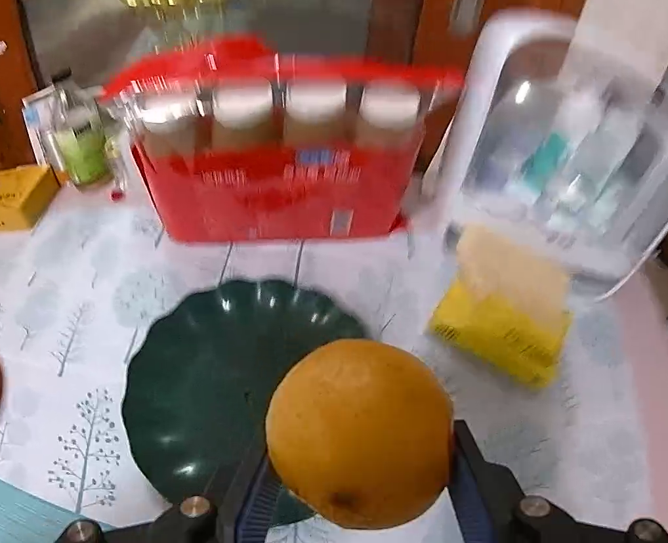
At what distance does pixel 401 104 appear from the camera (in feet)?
1.124

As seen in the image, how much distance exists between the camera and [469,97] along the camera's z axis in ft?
1.089

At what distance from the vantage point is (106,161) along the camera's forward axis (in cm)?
51.2

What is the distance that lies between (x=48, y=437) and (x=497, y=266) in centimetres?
47.8

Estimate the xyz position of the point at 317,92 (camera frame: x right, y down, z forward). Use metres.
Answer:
(-0.016, -0.159, 0.331)

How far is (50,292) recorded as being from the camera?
1.361ft

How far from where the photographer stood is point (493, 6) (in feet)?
1.264

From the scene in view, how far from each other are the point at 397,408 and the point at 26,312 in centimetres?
50.2

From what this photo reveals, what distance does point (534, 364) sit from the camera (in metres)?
0.330

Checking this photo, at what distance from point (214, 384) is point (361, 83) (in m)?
0.305

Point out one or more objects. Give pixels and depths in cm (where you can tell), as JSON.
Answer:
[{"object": "yellow box", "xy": [9, 198]}, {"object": "red jar carrier", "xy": [277, 188], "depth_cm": 39.1}, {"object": "yellow tissue pack", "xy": [506, 320], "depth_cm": 34.2}, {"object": "clear-lidded box", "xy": [592, 175]}]

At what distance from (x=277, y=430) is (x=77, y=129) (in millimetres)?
547

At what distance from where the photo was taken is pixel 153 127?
1.046ft

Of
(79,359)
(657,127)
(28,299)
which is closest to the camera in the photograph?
(657,127)

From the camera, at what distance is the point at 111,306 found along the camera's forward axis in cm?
40.6

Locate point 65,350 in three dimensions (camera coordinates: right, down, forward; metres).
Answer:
(-0.300, 0.076, 0.367)

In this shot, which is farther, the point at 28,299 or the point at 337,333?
the point at 28,299

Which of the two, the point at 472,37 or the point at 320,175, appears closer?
the point at 320,175
